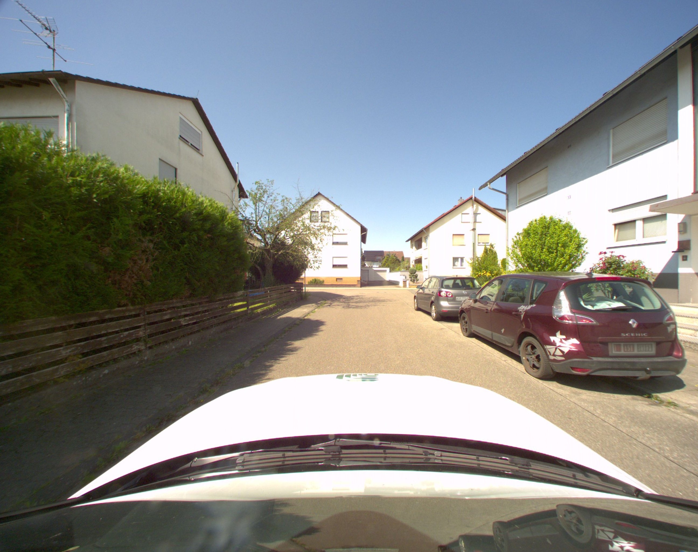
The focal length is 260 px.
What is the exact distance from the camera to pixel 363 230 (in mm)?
33821

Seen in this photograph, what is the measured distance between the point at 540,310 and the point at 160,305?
6.53m

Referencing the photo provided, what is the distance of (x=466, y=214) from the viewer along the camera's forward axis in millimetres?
31692

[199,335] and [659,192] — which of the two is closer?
[199,335]

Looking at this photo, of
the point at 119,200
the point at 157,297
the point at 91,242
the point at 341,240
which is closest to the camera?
the point at 91,242

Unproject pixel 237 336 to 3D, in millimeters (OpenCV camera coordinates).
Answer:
(-2907, 1535, 6530)

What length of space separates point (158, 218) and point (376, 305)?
33.5 ft

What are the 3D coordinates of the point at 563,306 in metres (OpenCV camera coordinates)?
(3.02, 0.46, 3.77)

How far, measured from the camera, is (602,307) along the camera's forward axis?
3.51 meters

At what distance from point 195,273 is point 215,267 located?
1.86ft

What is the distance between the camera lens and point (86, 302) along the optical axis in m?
3.55

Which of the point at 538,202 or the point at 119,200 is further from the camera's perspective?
the point at 538,202

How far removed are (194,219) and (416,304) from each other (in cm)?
904

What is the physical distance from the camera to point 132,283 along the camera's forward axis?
417 centimetres

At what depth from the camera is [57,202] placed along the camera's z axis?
9.95 ft

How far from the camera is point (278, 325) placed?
8169 mm

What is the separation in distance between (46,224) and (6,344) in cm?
133

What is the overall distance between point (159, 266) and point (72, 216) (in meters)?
1.65

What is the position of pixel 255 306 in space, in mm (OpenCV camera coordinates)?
(-3947, 1282, 10512)

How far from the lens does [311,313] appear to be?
11.0m

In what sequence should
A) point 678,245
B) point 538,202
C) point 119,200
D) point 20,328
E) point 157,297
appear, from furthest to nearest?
1. point 538,202
2. point 678,245
3. point 157,297
4. point 119,200
5. point 20,328

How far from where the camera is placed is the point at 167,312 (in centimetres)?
568

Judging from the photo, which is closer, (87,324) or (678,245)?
(87,324)
